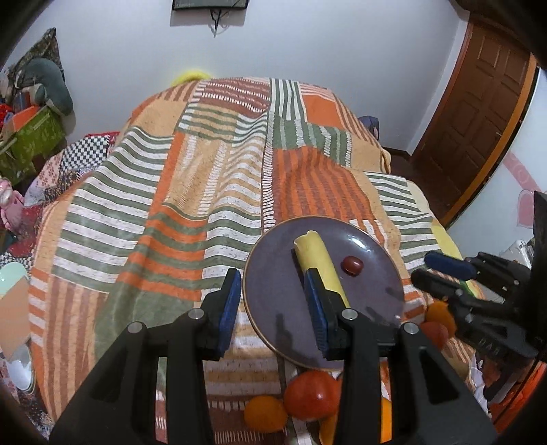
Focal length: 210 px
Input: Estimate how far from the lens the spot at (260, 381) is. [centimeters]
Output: 14.8 cm
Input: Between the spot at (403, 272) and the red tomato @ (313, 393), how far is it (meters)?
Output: 0.223 m
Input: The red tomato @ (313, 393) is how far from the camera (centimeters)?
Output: 11.9 cm
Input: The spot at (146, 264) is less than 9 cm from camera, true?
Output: no
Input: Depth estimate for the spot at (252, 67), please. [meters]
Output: 1.004 m
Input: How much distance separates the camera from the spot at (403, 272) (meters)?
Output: 0.262 m
